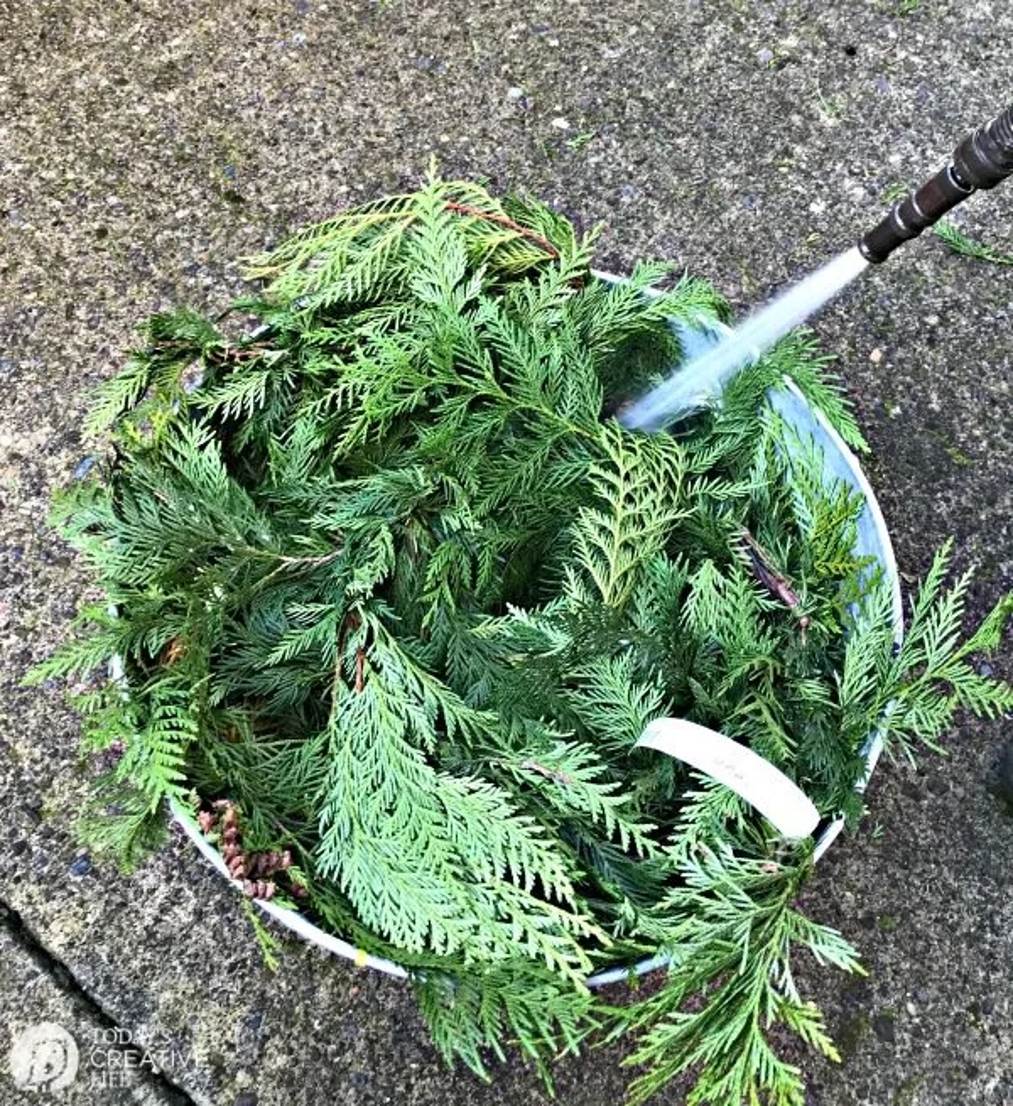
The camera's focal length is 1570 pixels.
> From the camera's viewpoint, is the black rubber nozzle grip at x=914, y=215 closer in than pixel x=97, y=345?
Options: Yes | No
Yes
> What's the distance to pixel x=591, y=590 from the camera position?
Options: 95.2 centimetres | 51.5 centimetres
95.2 centimetres
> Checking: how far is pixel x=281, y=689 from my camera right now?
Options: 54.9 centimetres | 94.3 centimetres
94.3 centimetres
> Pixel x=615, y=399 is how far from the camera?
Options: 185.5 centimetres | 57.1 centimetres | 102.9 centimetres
102.9 centimetres
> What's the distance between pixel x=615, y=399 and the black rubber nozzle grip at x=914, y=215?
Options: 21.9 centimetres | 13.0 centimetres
21.9 centimetres
